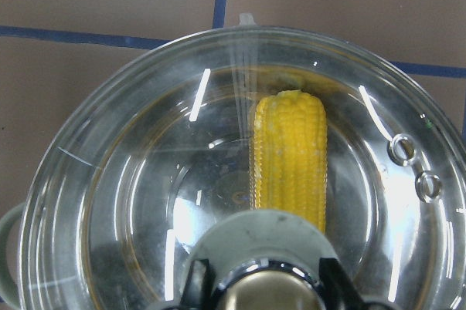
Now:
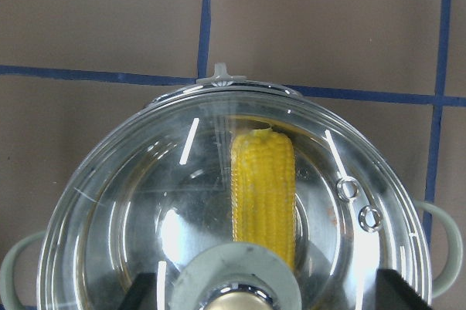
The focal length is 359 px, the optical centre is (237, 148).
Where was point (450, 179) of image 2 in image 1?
out of view
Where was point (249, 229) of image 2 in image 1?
[275, 202]
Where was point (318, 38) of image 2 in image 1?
[344, 3]
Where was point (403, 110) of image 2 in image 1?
[435, 84]
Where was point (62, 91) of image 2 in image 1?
[63, 55]
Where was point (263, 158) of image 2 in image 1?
[293, 121]
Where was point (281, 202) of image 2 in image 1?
[313, 172]
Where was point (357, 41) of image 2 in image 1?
[386, 7]
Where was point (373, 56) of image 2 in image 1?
[404, 24]
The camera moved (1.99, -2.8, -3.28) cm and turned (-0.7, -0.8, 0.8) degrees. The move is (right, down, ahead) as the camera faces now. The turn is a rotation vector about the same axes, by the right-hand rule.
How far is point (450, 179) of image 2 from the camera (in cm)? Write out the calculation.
Same point in image 1: out of view, so can't triangulate
Depth ≈ 36.3 cm
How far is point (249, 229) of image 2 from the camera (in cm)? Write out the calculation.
Same point in image 1: (275, 202)
Lens distortion: small
Corrected for the turn = (275, 202) rotated by (0.7, 0.8, -0.8) degrees = (281, 197)
Disparity in x = 281 - 249 = 32 px
Pixels from centre = 281 - 237 = 44 px
Depth = (focal length × move right - pixels from centre × move ahead) / disparity = (359 × 1.99 - 44 × (-3.28)) / 32 = (714.41 - (-144.32)) / 32 = 858.73 / 32 = 26.8 cm
